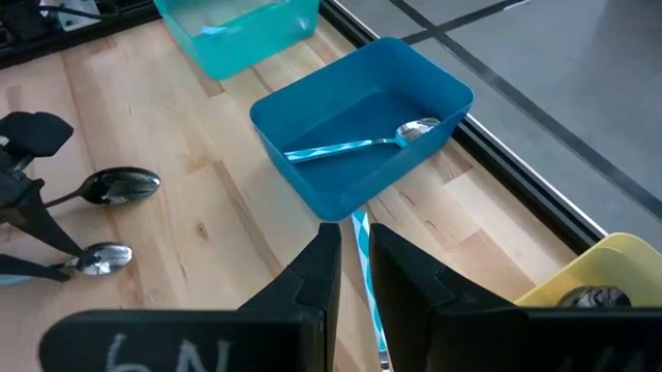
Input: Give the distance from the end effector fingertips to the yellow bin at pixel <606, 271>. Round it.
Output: Approx. 24 centimeters.
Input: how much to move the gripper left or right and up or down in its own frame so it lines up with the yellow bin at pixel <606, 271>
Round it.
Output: 19 centimeters right and 9 centimeters down.
